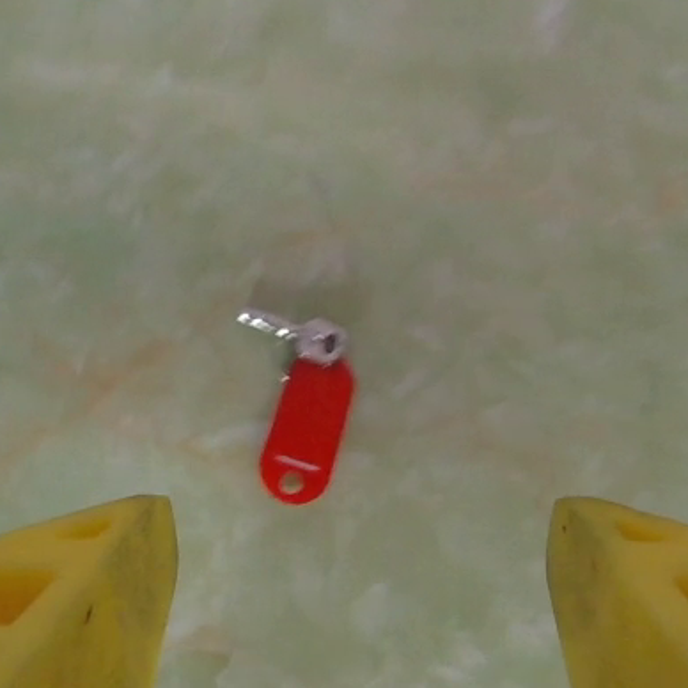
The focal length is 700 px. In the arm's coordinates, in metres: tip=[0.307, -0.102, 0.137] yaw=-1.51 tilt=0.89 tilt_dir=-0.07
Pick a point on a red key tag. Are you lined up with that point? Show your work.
Red key tag: at (307, 428)
Going straight down, the gripper lands at: (294, 515)
Gap right in the picture ≈ 0.002 m
Gap up in the picture ≈ 0.025 m
Picture right, in the arm's axes = (cos(yaw), sin(yaw)) = (cos(-1.51), sin(-1.51)) = (0.061, -0.998)
Picture up, in the arm's axes = (-sin(yaw), cos(yaw)) = (0.998, 0.061)
Move = gap right × picture right + gap up × picture up = 0.002 × (0.061, -0.998) + 0.025 × (0.998, 0.061) = (0.025, 0.000) m
Goal = tip + move = (0.307, -0.102) + (0.025, 0.000) = (0.332, -0.102) m
Length of the move = √(0.025² + 0.000²) = 0.025 m
Lined up (within 0.02 m)? 0.025 ≥ 0.02, so no
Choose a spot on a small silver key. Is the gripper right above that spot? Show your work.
Small silver key: at (289, 327)
Going straight down, the gripper lands at: (294, 515)
Gap right in the picture ≈ -0.004 m
Gap up in the picture ≈ 0.058 m
Picture right, in the arm's axes = (cos(yaw), sin(yaw)) = (cos(-1.51), sin(-1.51)) = (0.061, -0.998)
Picture up, in the arm's axes = (-sin(yaw), cos(yaw)) = (0.998, 0.061)
Move = gap right × picture right + gap up × picture up = -0.004 × (0.061, -0.998) + 0.058 × (0.998, 0.061) = (0.058, 0.008) m
Goal = tip + move = (0.307, -0.102) + (0.058, 0.008) = (0.365, -0.094) m
Length of the move = √(0.058² + 0.008²) = 0.059 m
Lined up (within 0.02 m)? 0.059 ≥ 0.02, so no
